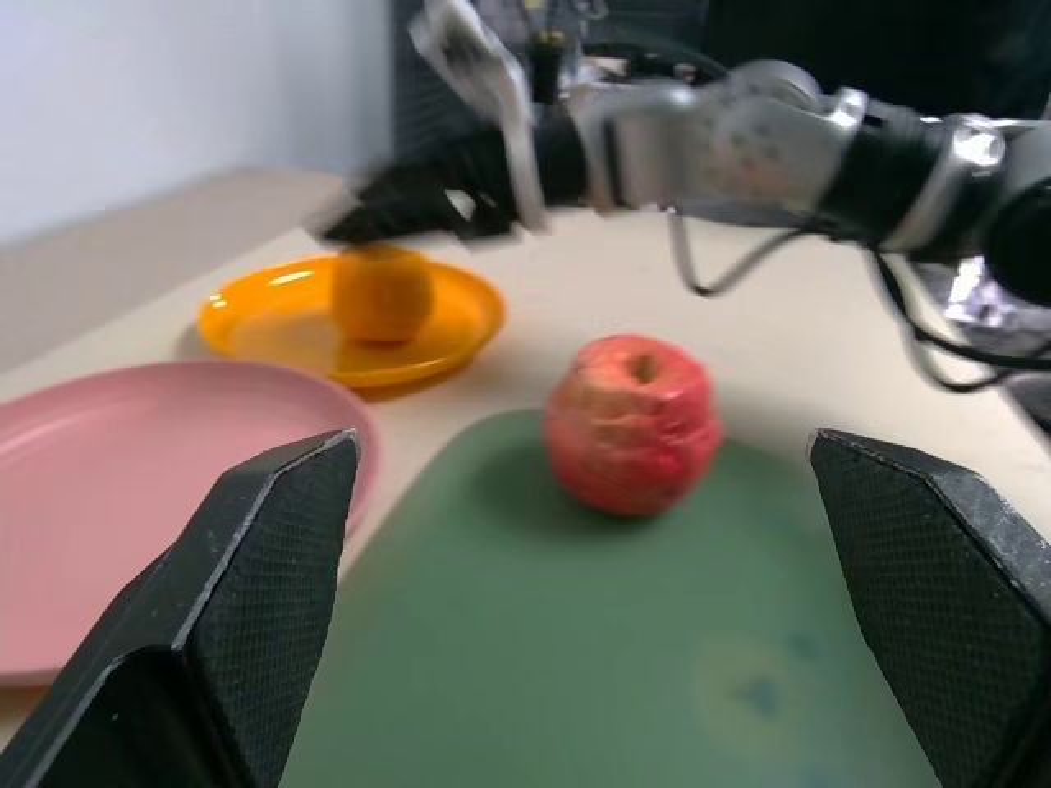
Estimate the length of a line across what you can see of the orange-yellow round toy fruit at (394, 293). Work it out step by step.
Real size: about 6.0 cm
Opposite edges: (332, 293), (432, 293)
Size in pixels = 432 - 332 = 100 px
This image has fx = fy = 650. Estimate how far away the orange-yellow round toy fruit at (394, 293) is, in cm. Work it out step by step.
Distance from the camera = focal length * real size / size in pixels = 650 * 6.0 / 100 = 39.0 cm
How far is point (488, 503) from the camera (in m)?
0.290
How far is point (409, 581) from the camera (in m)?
0.249
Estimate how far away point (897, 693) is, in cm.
7.9
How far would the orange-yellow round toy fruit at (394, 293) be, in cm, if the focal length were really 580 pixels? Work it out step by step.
Distance from the camera = focal length * real size / size in pixels = 580 * 6.0 / 100 = 34.8 cm
